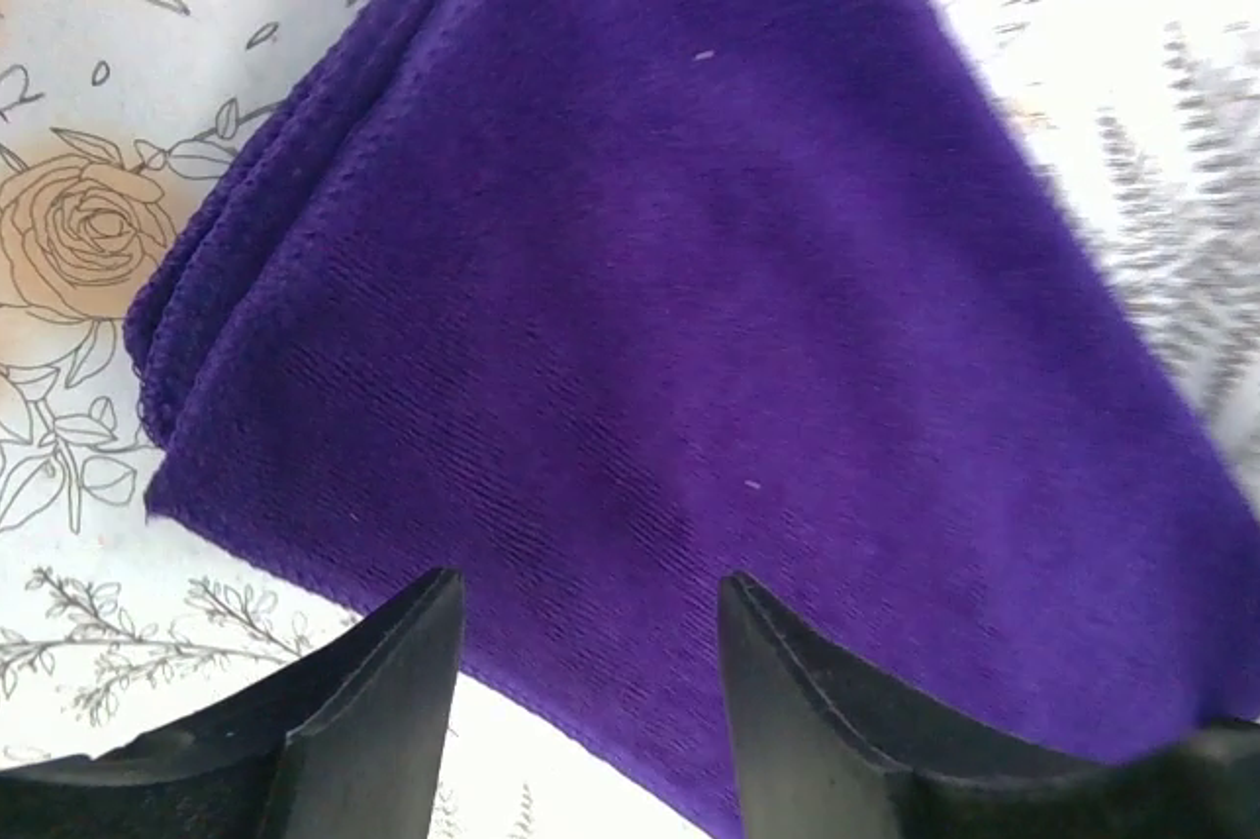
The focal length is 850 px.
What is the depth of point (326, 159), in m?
0.135
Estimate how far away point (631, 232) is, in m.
0.156
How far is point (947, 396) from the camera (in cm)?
18.4
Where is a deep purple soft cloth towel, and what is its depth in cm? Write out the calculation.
Position in the image: (626, 314)
Opposite edges: (571, 733), (960, 61)
Span in pixels = sqrt((960 - 571)^2 + (733 - 61)^2) = 776 px
True span: about 15.6 cm
Depth = focal length * true span / span in pixels = 850 * 15.6 / 776 = 17.1 cm
